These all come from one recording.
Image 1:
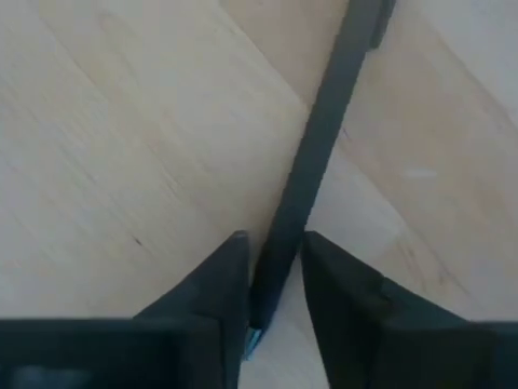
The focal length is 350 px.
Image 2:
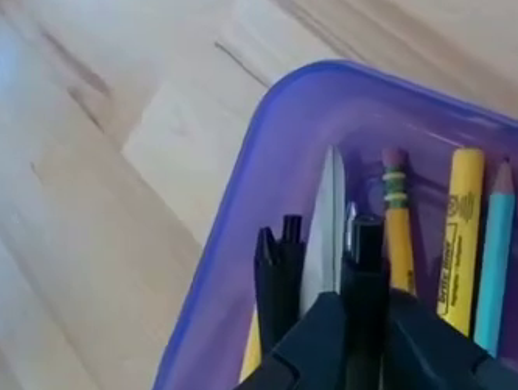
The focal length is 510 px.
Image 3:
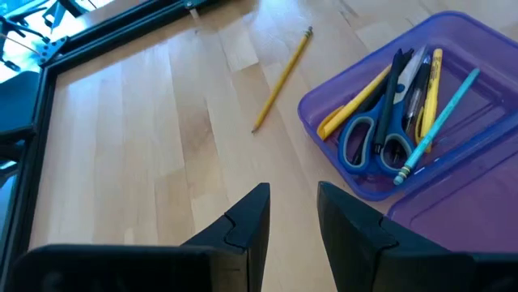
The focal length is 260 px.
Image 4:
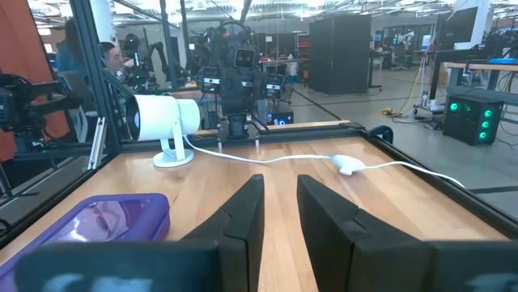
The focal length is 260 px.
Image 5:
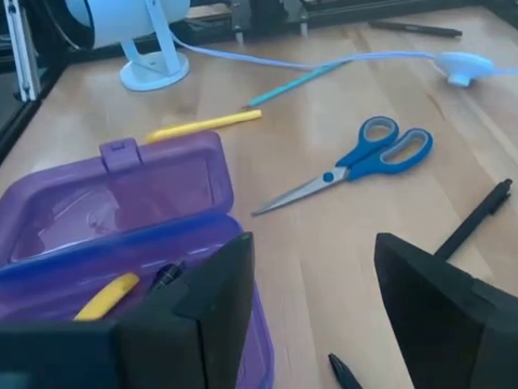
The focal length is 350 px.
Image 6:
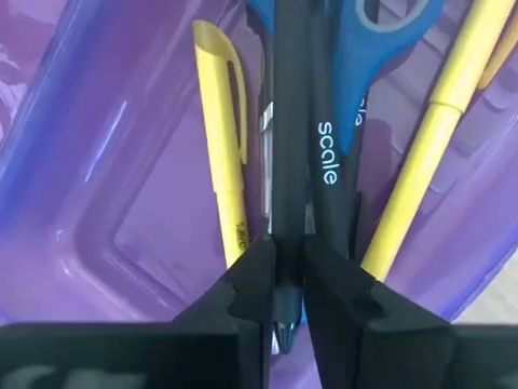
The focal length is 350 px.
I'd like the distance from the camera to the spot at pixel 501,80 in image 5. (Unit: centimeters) Approximately 41.3 centimeters.
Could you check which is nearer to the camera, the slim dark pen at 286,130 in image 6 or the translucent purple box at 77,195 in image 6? The slim dark pen.
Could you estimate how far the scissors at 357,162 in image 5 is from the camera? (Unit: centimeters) Approximately 33.5 centimeters.
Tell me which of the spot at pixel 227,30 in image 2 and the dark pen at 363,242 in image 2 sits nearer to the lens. The dark pen at 363,242 in image 2.
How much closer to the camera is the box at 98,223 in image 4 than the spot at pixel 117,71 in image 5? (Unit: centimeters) 21.1 centimeters.
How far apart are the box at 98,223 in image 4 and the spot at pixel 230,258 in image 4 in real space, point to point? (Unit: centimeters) Approximately 38.0 centimeters.
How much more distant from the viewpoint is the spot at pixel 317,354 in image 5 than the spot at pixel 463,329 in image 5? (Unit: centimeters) Approximately 16.7 centimeters.
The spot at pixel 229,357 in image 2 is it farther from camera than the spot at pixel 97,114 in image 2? No.
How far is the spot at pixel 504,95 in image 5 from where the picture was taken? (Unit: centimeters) Approximately 39.1 centimeters.
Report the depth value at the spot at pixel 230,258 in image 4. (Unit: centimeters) Approximately 4.3 centimeters.
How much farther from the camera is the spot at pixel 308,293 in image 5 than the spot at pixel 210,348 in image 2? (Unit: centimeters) 5.5 centimeters.
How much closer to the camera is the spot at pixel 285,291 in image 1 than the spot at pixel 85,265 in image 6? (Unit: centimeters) 5.4 centimeters.
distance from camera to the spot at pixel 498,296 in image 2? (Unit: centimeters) Approximately 14.0 centimeters.
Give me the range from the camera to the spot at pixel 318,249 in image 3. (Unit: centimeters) Approximately 26.4 centimeters.
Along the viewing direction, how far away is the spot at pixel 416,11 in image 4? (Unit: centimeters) Approximately 478.8 centimeters.
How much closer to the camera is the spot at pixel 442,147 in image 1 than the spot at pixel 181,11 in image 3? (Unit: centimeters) 40.0 centimeters.
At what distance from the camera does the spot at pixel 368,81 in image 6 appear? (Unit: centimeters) Approximately 10.0 centimeters.
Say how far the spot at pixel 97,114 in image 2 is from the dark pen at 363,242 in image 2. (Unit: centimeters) Approximately 19.2 centimeters.
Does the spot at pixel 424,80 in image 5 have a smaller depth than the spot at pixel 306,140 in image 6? No.
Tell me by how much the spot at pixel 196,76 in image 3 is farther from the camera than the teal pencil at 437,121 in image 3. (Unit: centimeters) Approximately 15.9 centimeters.
